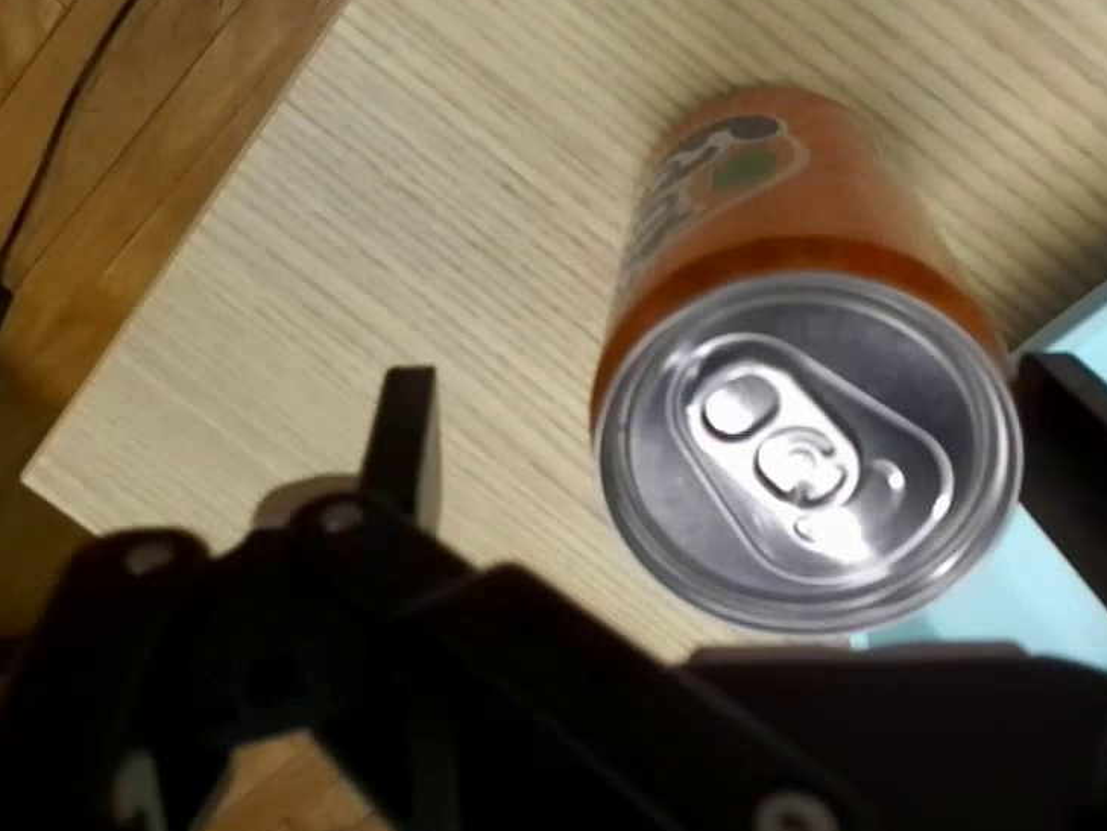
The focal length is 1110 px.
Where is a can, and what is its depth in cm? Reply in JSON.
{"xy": [802, 406], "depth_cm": 13.8}
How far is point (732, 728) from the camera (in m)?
0.079
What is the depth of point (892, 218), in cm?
15.3
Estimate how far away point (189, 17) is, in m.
1.054
